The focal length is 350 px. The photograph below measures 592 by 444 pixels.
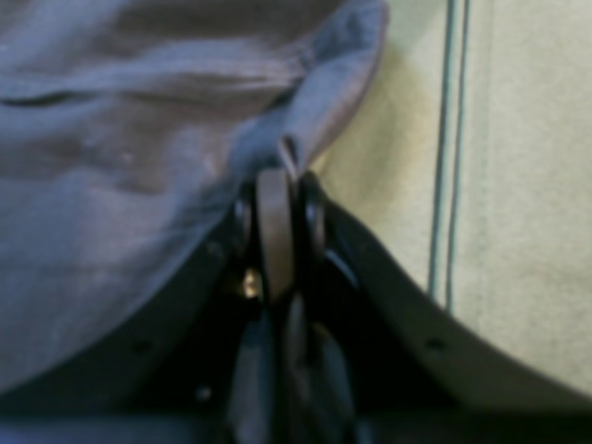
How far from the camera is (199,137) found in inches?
4.92

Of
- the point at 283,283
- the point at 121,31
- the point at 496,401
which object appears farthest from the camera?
the point at 121,31

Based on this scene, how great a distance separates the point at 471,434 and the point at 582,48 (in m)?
0.152

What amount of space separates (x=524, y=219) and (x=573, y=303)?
0.029 metres

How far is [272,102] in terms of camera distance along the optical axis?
5.00 inches

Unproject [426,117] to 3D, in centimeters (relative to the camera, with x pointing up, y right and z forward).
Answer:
(3.7, 4.6, 12.4)

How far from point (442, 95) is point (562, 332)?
86mm

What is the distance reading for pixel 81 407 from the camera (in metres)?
0.046

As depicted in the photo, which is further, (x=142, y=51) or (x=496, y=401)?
(x=142, y=51)

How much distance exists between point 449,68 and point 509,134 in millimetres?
32

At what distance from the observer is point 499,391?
49 mm

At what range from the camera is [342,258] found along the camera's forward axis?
8.3 cm

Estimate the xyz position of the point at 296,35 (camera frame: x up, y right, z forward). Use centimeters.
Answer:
(6.8, 0.0, 12.9)

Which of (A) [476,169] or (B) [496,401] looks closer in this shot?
(B) [496,401]

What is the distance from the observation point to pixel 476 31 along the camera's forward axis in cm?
13.0

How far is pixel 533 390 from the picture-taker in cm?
5.0

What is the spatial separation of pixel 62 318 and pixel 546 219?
0.522ft

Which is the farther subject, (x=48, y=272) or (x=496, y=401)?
(x=48, y=272)

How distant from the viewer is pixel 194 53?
0.420 feet

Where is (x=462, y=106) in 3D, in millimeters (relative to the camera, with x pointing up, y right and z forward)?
(41, 58, 124)

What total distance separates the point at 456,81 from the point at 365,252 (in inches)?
3.29

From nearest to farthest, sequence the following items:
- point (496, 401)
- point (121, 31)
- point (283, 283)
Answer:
point (496, 401), point (283, 283), point (121, 31)

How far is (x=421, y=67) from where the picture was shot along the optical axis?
12.8 centimetres
